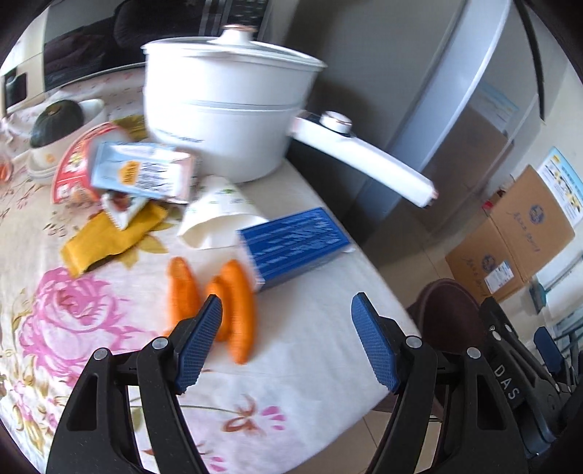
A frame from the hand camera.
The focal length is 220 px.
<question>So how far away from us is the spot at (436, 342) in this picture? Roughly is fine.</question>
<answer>Around 41 centimetres</answer>
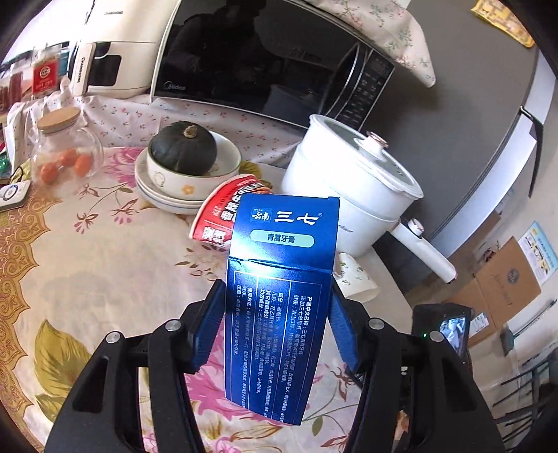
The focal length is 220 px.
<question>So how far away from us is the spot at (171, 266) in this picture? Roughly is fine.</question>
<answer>Around 25 centimetres</answer>
